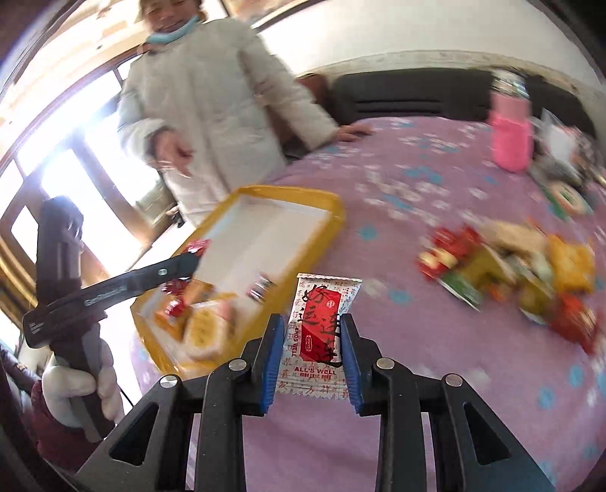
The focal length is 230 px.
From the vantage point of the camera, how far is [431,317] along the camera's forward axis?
7.84 inches

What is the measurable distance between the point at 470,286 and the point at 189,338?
1.032 ft

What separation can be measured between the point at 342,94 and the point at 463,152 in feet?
4.452

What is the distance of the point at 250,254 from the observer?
345 millimetres

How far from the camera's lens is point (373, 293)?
0.240 metres

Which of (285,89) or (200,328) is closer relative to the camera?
(200,328)

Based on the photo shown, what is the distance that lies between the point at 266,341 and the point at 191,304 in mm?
247

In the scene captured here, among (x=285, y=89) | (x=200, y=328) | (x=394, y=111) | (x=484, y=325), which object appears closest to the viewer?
(x=484, y=325)

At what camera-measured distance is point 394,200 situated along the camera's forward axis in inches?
12.91

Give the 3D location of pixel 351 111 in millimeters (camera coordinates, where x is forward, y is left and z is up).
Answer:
(1356, -291, 1030)

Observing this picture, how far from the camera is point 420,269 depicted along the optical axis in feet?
0.776

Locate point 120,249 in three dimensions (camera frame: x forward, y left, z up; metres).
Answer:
(2.250, 2.400, 0.140)

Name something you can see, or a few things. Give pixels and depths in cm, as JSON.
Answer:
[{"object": "pale jacket", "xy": [212, 98], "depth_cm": 42.1}, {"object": "purple flowered tablecloth", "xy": [436, 341], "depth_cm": 18.2}, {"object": "red label", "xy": [322, 333], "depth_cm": 10.7}]

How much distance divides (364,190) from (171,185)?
530mm

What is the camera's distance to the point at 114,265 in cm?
221.1

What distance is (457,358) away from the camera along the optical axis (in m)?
0.163

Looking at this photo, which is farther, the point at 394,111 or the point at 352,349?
the point at 394,111

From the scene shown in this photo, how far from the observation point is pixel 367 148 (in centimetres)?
48.5
